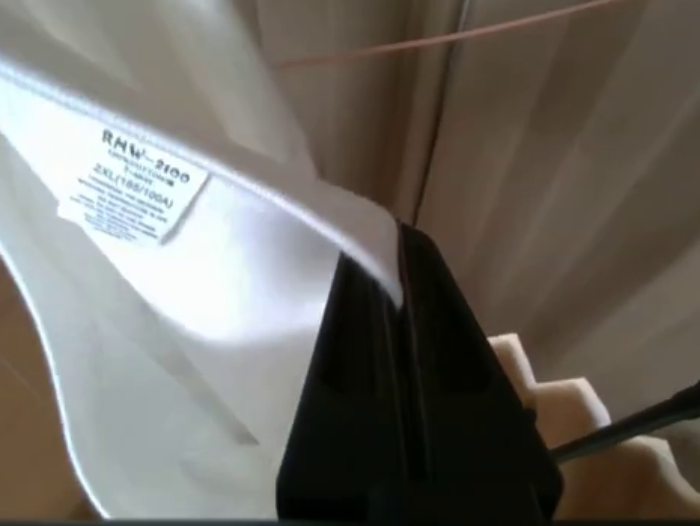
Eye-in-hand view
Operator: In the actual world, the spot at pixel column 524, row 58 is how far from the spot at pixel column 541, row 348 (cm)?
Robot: About 71.8 cm, straight-line.
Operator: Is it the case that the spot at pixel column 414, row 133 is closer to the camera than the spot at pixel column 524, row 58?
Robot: No
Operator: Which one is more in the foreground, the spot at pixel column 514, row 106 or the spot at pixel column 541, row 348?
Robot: The spot at pixel column 514, row 106 is closest.
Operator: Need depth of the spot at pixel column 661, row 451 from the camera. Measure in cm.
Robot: Approximately 116.3 cm.
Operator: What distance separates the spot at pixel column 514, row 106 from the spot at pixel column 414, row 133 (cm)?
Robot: Straight line: 16.5 cm.
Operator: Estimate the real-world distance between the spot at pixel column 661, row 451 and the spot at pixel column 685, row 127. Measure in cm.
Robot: Straight line: 91.9 cm.
